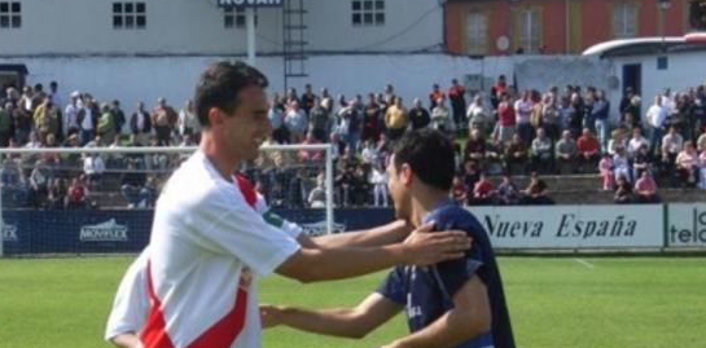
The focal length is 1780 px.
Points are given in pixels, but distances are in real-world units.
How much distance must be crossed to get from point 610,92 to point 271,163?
2693cm

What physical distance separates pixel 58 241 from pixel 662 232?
42.0ft

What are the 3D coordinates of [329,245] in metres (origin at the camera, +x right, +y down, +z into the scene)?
(-0.10, 0.30, 7.52)

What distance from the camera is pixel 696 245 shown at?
125ft

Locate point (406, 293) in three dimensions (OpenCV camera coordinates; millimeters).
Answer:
(218, 490, 7351)

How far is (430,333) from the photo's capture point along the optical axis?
676cm

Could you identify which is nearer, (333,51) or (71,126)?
(71,126)

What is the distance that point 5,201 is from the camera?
38189 mm

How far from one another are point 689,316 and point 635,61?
135 ft

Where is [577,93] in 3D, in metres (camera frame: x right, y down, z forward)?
(6.05, -2.17, 48.36)

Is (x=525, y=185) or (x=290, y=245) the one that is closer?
(x=290, y=245)

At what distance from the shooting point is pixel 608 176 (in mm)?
42588

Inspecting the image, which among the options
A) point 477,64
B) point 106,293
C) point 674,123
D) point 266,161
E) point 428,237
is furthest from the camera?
point 477,64

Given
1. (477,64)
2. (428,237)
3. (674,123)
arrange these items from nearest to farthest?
(428,237), (674,123), (477,64)

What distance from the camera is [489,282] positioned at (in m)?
6.82

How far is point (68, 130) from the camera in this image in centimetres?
4696

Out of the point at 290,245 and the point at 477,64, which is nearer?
the point at 290,245

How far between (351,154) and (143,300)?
1435 inches

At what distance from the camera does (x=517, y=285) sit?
28.2 meters

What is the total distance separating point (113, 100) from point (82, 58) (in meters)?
1.89

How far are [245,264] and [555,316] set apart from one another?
53.6 feet

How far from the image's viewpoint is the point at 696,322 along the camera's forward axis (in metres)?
21.8

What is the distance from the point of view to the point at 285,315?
7466 millimetres
